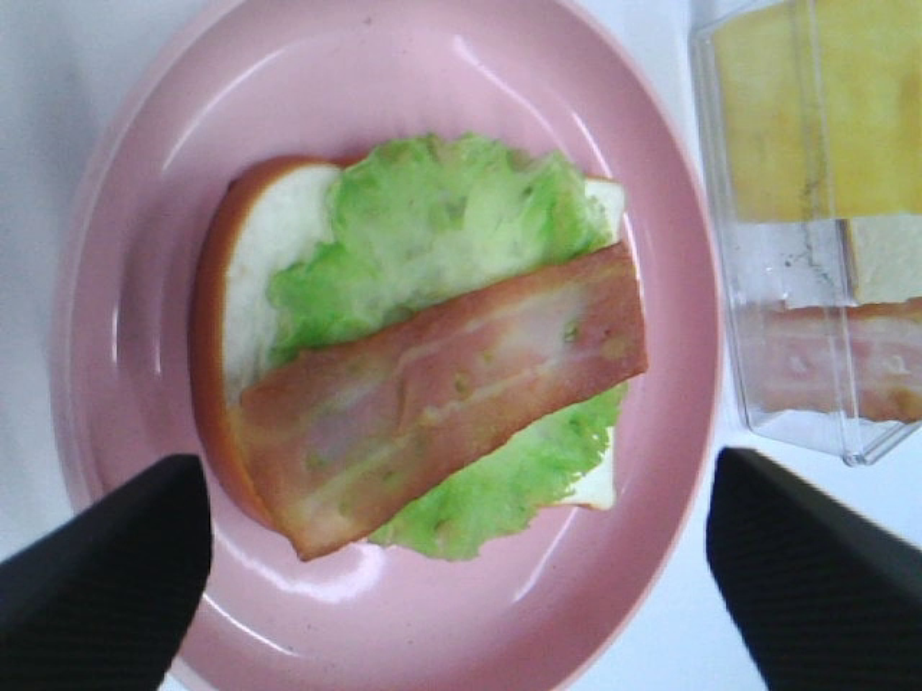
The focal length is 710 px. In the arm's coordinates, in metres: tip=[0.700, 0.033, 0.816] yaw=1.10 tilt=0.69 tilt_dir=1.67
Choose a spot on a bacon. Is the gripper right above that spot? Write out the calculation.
Bacon: at (350, 431)
Going straight down, the gripper lands at: (322, 446)
Offset right in the picture ≈ 0.008 m
Offset up in the picture ≈ 0.003 m
Picture right, in the arm's axes = (cos(yaw), sin(yaw)) = (cos(1.10), sin(1.10)) = (0.454, 0.891)
Picture up, in the arm's axes = (-sin(yaw), cos(yaw)) = (-0.891, 0.454)
Move = offset right × picture right + offset up × picture up = 0.008 × (0.454, 0.891) + 0.003 × (-0.891, 0.454) = (0.001, 0.008) m
New position = tip + move = (0.700, 0.033) + (0.001, 0.008) = (0.701, 0.041) m
Distance to move = √(0.001² + 0.008²) = 0.008 m
Lined up (within 0.02 m)? 0.008 < 0.02, so yes
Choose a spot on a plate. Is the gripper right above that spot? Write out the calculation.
Plate: at (319, 78)
Going straight down, the gripper lands at: (322, 446)
Offset right in the picture ≈ 0.009 m
Offset up in the picture ≈ 0.092 m
Picture right, in the arm's axes = (cos(yaw), sin(yaw)) = (cos(1.10), sin(1.10)) = (0.454, 0.891)
Picture up, in the arm's axes = (-sin(yaw), cos(yaw)) = (-0.891, 0.454)
Move = offset right × picture right + offset up × picture up = 0.009 × (0.454, 0.891) + 0.092 × (-0.891, 0.454) = (-0.078, 0.050) m
New position = tip + move = (0.700, 0.033) + (-0.078, 0.050) = (0.622, 0.083) m
Distance to move = √((-0.078)² + 0.050²) = 0.093 m
Lined up (within 0.02 m)? 0.093 ≥ 0.02, so no
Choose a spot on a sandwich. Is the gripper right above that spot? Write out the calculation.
Sandwich: at (418, 349)
Going straight down, the gripper lands at: (322, 446)
Offset right in the picture ≈ 0.027 m
Offset up in the picture ≈ 0.022 m
Picture right, in the arm's axes = (cos(yaw), sin(yaw)) = (cos(1.10), sin(1.10)) = (0.454, 0.891)
Picture up, in the arm's axes = (-sin(yaw), cos(yaw)) = (-0.891, 0.454)
Move = offset right × picture right + offset up × picture up = 0.027 × (0.454, 0.891) + 0.022 × (-0.891, 0.454) = (-0.007, 0.034) m
New position = tip + move = (0.700, 0.033) + (-0.007, 0.034) = (0.693, 0.067) m
Distance to move = √((-0.007)² + 0.034²) = 0.035 m
Lined up (within 0.02 m)? 0.035 ≥ 0.02, so no
